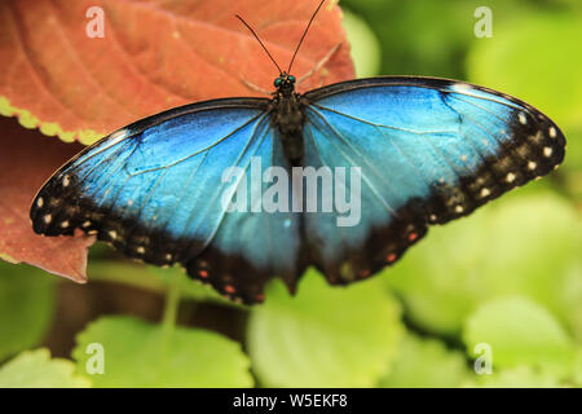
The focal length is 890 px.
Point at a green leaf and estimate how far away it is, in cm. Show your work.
Pixel: (158, 356)
Edges: (75, 348), (248, 365)
Span in the image = sqrt((248 - 75)^2 + (365 - 348)^2) = 174 px
Real span: about 4.3 cm
Depth = focal length * real span / span in the image = 890 * 4.3 / 174 = 22.0 cm
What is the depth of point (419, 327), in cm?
26.0
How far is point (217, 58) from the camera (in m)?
0.195
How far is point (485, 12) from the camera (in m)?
0.286
